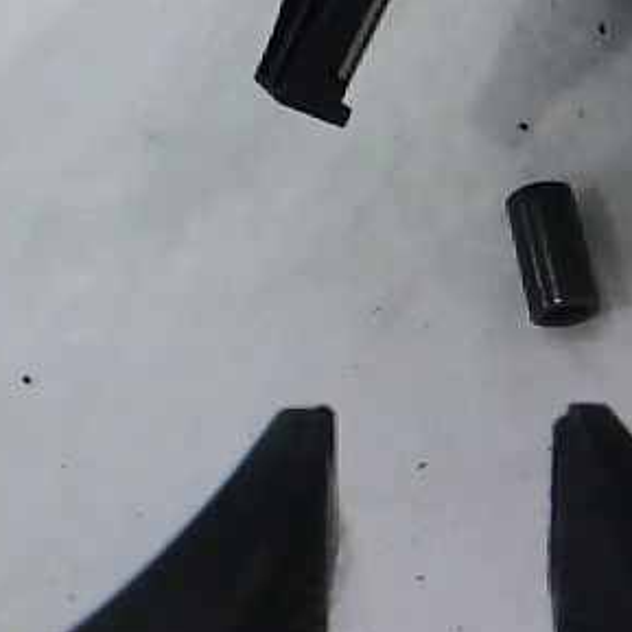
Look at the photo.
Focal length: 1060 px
Query: How much is the width of the sleeve?
Result: 0.7 in
Query: What's the real length of the sleeve, longest dimension?
Result: 1.5 in
